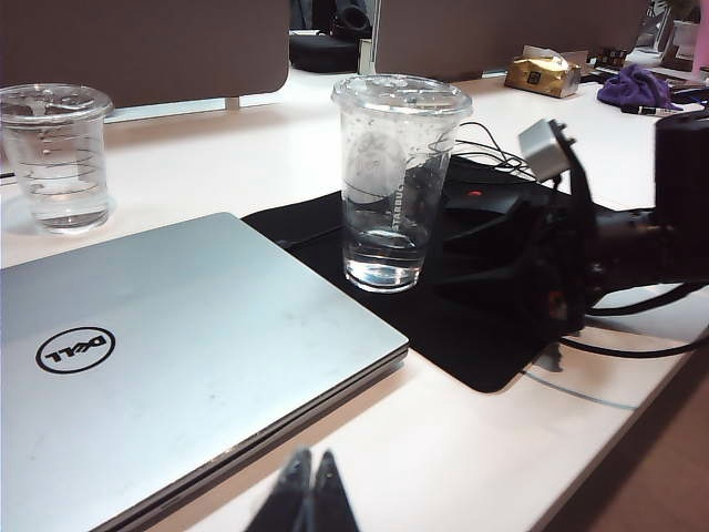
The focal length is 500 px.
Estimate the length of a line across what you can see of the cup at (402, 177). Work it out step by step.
True span ~ 15.8 cm
Endpoints: (402, 75), (402, 290)
Apparent span = 290 - 75 = 215 px
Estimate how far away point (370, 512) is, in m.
0.241
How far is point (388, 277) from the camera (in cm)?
38.4
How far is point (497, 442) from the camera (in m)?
0.283
